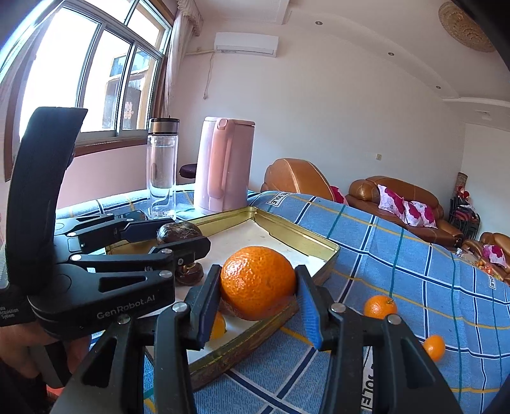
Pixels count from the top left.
* **grip width for the big orange (inches):** 1.6
* **front-most of the big orange, the blue bench cloth:** big orange
* **3D dist the big orange at column 258, row 282 to the blue bench cloth at column 398, row 255 (inches):** 14.0
